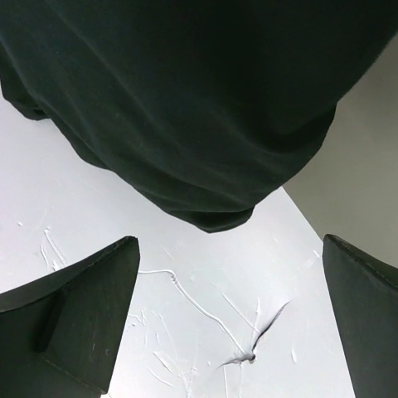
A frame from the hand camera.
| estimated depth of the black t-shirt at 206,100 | 10.3 centimetres |
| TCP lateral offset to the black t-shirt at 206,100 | left: 0.8 centimetres |
